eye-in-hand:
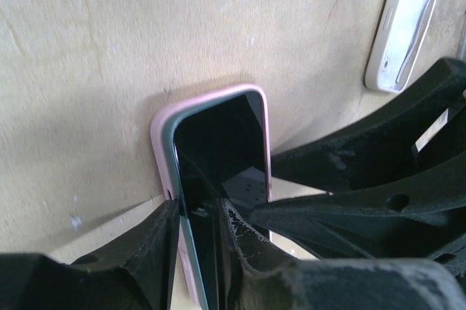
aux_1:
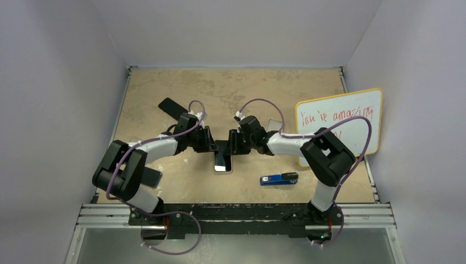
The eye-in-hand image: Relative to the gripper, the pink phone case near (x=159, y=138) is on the left.
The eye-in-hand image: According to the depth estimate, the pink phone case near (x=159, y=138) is 140 mm from the camera.
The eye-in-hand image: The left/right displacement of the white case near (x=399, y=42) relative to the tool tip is 190 mm to the right.
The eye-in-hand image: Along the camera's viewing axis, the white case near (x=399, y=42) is 266 mm out.
